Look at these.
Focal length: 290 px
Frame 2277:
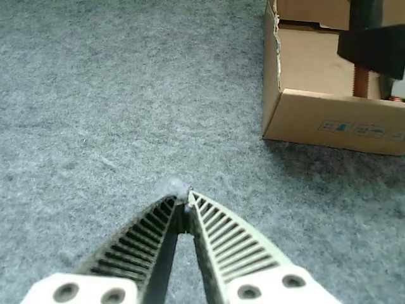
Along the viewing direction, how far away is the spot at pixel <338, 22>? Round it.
0.26 meters
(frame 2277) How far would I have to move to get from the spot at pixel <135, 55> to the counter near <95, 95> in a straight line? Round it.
0.05 meters
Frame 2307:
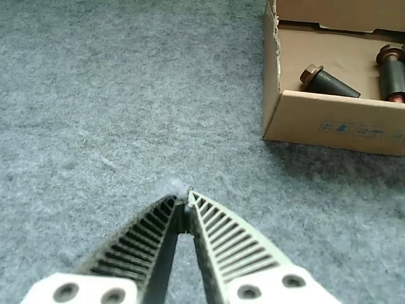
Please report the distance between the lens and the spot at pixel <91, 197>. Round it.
0.18 meters
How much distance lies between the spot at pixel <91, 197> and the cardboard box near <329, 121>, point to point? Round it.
0.16 meters
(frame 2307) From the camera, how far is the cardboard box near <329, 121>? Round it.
0.18 meters
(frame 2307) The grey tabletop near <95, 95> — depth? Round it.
0.23 meters
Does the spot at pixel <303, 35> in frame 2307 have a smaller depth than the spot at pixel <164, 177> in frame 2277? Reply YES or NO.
NO
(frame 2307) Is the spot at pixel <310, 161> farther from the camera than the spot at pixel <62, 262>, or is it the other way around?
the spot at pixel <310, 161>
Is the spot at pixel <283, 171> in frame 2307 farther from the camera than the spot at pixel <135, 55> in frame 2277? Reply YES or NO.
NO
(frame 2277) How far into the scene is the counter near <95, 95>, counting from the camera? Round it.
0.23 meters
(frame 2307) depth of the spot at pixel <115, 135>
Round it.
0.21 meters
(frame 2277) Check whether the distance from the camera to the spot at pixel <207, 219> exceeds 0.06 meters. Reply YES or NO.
YES
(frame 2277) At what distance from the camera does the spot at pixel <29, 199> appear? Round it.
0.18 meters
